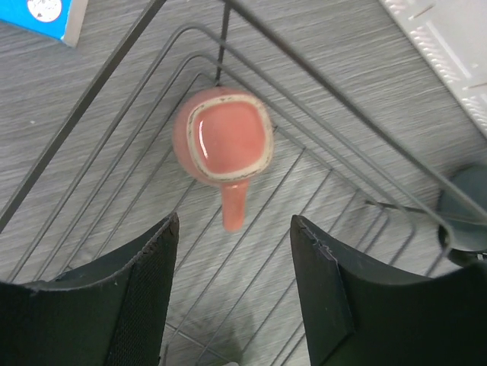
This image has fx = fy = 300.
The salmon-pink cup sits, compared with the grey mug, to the left in the photo.
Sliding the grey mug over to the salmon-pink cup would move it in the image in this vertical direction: up.
